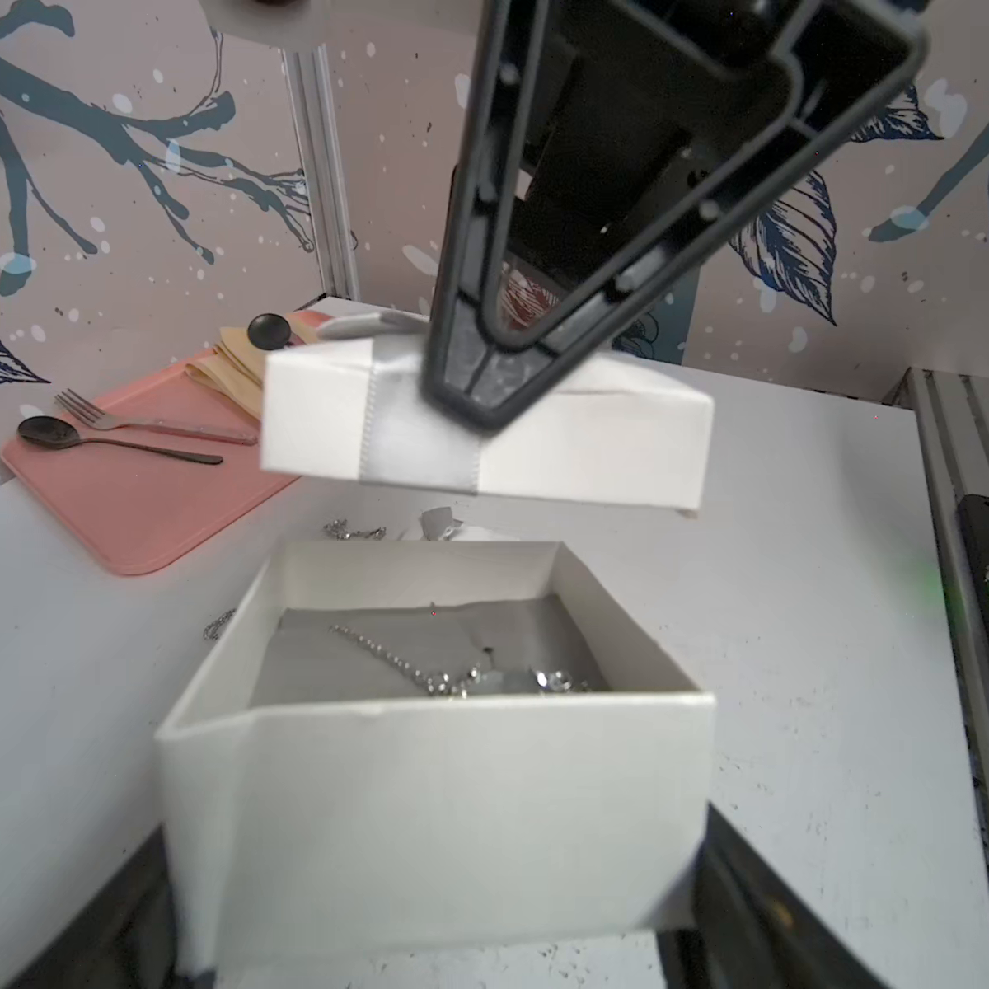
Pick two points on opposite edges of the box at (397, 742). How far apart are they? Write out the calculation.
Physical span ≈ 7.0 cm
Edge pixels: (160, 766), (713, 712)
Span in pixels = √((713 − 160)² + (766 − 712)²) = 556 px
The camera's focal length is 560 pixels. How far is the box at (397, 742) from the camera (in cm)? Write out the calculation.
Depth = focal length × physical span / span in pixels = 560 × 7.0 / 556 = 7.1 cm
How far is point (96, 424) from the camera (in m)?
0.56
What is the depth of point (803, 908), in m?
0.07
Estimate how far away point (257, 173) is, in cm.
71.1
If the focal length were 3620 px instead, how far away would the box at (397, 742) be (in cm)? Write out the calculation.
Depth = focal length × physical span / span in pixels = 3620 × 7.0 / 556 = 45.6 cm
